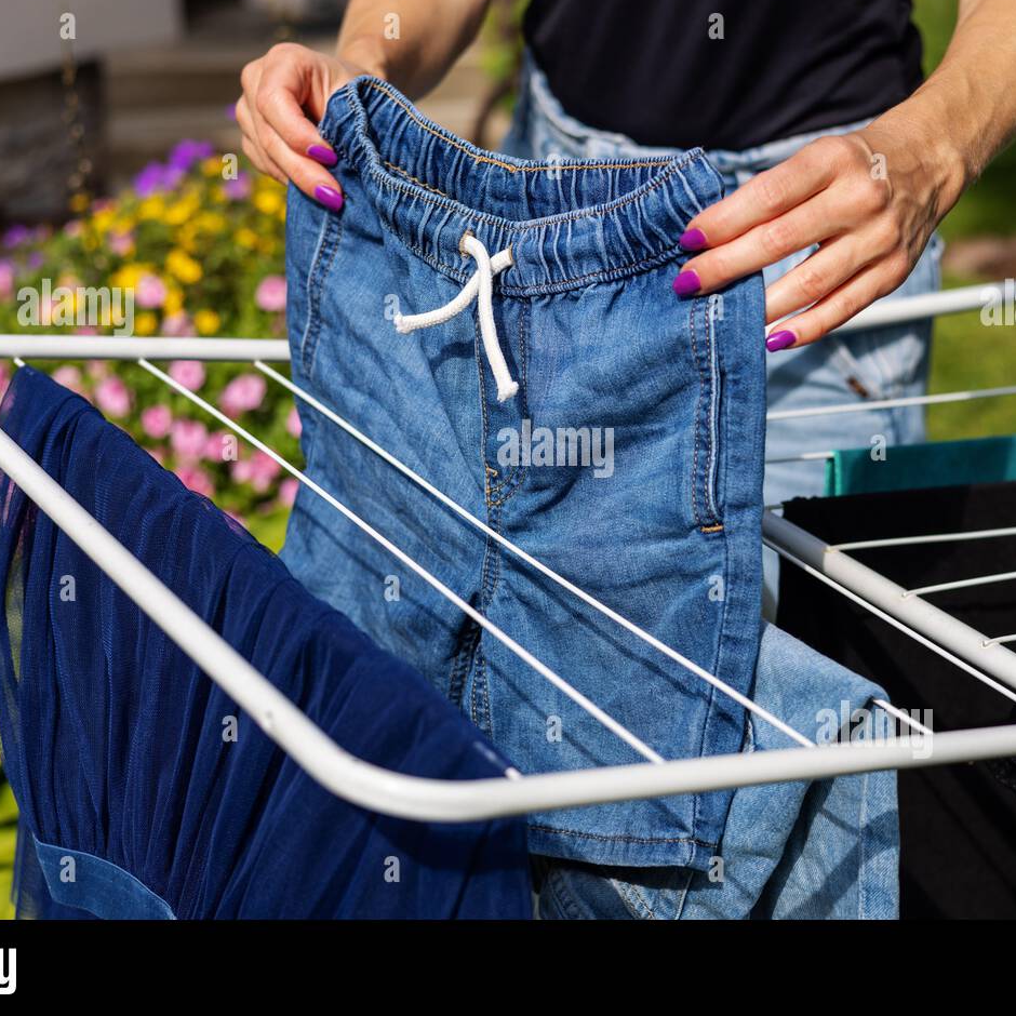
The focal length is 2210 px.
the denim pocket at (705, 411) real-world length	11.2 cm
